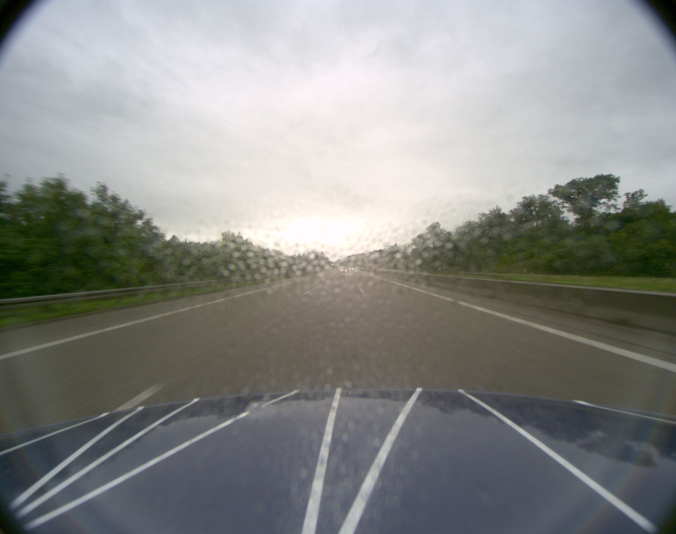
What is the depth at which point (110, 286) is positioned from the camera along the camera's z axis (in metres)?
15.4

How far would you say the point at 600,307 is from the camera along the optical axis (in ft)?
20.8

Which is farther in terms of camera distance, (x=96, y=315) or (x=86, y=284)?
(x=86, y=284)

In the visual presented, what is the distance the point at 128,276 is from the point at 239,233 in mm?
19068

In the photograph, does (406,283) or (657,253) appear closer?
(406,283)

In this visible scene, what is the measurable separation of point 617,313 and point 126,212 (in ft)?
91.8

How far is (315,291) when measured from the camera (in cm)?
1657

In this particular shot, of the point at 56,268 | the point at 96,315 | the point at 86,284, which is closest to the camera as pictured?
the point at 96,315

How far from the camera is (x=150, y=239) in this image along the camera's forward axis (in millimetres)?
22391

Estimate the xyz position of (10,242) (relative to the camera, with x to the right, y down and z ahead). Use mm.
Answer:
(-16233, -1351, 11714)

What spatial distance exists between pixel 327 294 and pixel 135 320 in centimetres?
910

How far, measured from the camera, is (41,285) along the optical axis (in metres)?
11.5

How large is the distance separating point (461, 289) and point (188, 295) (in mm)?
16593

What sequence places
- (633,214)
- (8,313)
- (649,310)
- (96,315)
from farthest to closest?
1. (633,214)
2. (96,315)
3. (8,313)
4. (649,310)

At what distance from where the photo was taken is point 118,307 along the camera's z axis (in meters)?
10.4

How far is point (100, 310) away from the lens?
9.68 meters

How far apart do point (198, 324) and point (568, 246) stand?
81384 millimetres

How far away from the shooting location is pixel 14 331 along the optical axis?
6861 millimetres

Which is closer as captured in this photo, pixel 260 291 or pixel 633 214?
pixel 260 291

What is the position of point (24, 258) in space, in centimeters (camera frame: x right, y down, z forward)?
(-1468, -53, 1108)

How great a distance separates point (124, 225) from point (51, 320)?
43.5ft

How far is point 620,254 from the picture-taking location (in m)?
52.2

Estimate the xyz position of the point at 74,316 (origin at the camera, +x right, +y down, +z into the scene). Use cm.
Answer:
(-952, 167, 855)
